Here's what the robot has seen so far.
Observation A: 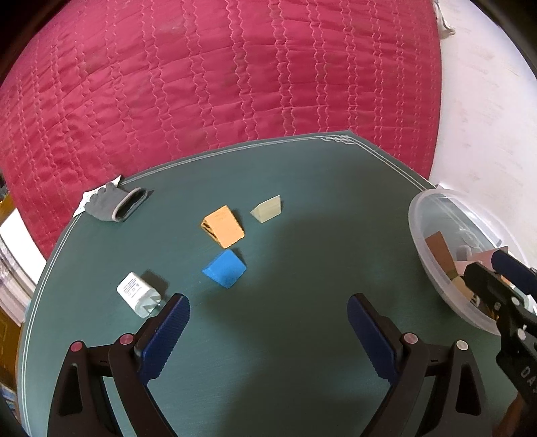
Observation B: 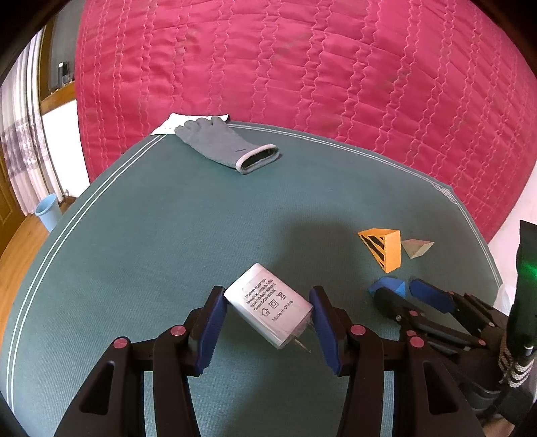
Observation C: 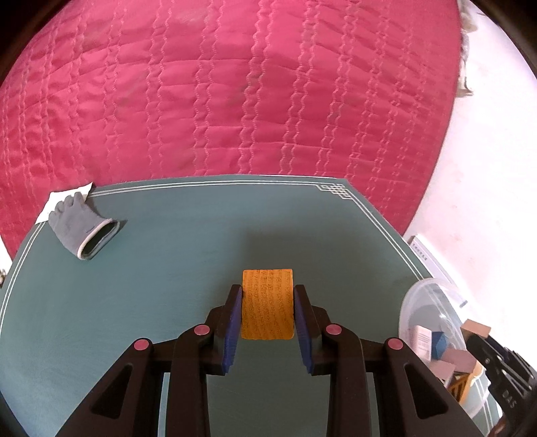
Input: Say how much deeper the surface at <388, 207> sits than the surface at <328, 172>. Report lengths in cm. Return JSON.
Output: {"value_cm": 14.4}
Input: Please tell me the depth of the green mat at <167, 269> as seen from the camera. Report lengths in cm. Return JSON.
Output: {"value_cm": 23.1}
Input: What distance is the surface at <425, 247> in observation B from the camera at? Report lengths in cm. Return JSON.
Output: {"value_cm": 20.0}
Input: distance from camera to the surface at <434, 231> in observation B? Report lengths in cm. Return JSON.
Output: {"value_cm": 26.0}
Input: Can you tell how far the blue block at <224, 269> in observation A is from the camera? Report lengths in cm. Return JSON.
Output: {"value_cm": 18.7}
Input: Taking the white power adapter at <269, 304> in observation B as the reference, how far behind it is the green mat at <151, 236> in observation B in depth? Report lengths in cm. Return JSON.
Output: {"value_cm": 7.8}
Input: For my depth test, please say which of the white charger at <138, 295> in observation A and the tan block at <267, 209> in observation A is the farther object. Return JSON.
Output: {"value": "tan block"}
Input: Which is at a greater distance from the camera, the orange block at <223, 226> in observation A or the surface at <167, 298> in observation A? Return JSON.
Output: {"value": "orange block at <223, 226> in observation A"}
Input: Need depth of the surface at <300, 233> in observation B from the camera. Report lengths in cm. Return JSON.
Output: {"value_cm": 21.2}
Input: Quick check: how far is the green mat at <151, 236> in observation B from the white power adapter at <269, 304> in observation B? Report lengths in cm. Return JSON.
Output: {"value_cm": 14.5}
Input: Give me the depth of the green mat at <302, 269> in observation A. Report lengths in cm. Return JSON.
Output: {"value_cm": 19.5}
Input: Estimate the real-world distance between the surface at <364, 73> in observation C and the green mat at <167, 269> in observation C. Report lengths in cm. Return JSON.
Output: {"value_cm": 57.6}
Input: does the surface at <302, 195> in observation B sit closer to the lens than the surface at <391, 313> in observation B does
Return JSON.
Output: {"value": false}
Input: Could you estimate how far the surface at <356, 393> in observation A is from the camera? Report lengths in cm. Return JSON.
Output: {"value_cm": 10.7}
